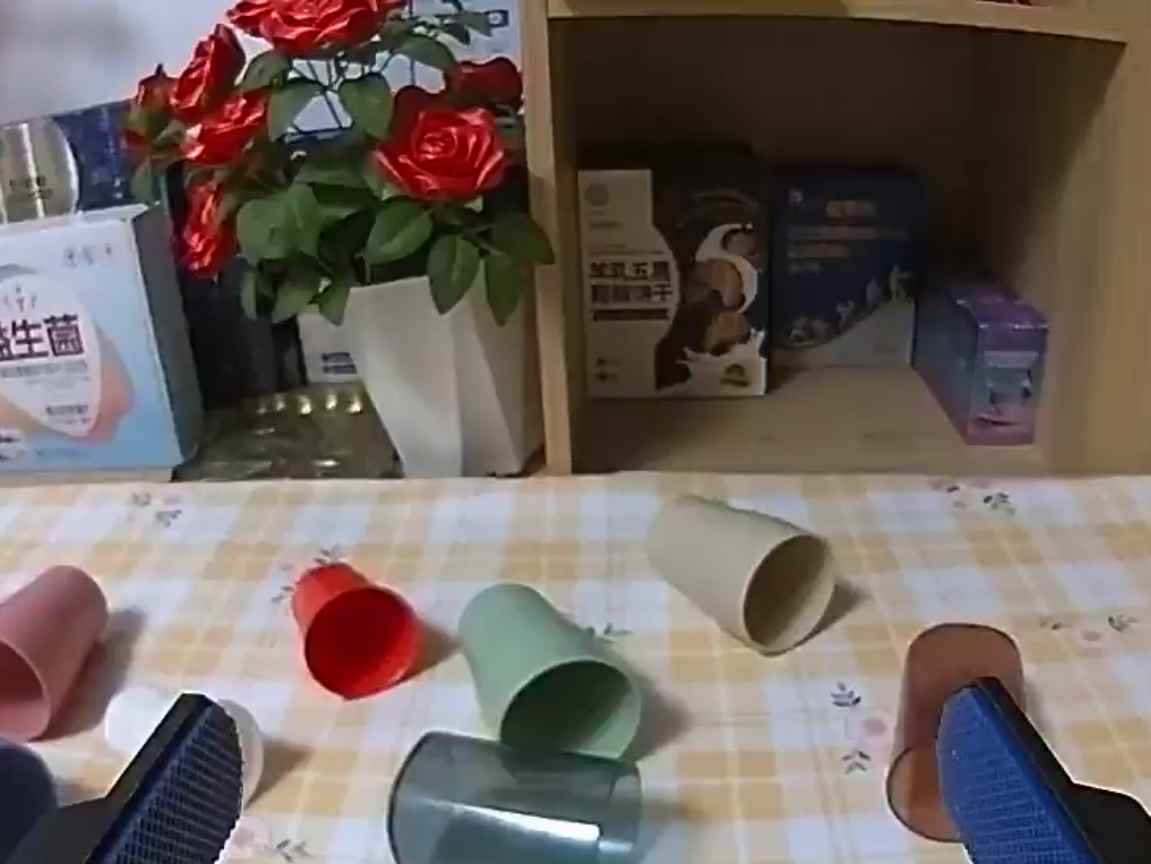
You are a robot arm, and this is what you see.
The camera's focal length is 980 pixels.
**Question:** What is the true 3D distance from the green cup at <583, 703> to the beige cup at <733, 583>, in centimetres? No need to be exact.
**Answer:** The distance is about 10 cm.

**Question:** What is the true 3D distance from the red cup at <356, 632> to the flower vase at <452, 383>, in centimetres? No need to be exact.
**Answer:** The distance is about 24 cm.

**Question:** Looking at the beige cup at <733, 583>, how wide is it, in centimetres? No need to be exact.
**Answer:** Around 6 cm across.

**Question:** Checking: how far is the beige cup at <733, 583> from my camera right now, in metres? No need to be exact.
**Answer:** 0.50 m from the camera.

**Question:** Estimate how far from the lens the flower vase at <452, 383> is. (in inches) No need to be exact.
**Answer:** 28 in or so.

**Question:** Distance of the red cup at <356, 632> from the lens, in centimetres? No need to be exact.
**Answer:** Maybe 51 cm.

